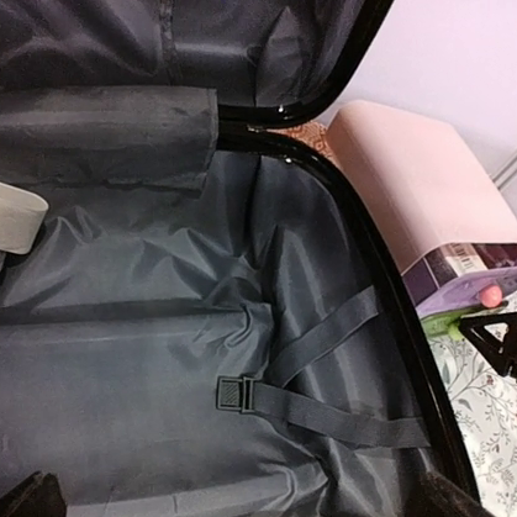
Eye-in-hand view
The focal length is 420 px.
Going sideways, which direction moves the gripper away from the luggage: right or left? right
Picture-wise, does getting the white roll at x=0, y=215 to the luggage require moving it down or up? down
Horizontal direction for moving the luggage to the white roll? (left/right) left
